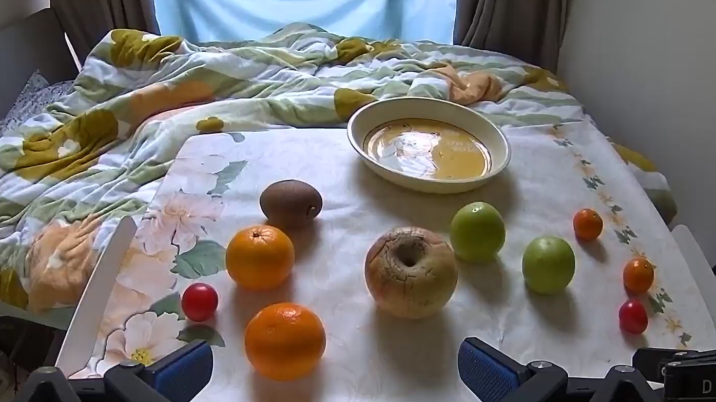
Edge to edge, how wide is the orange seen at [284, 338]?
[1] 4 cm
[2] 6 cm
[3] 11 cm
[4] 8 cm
[2]

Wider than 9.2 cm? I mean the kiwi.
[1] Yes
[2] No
[2]

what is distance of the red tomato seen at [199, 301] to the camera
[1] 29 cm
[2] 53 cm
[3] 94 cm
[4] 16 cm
[1]

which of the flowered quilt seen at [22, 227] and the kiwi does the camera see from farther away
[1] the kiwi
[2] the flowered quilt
[2]

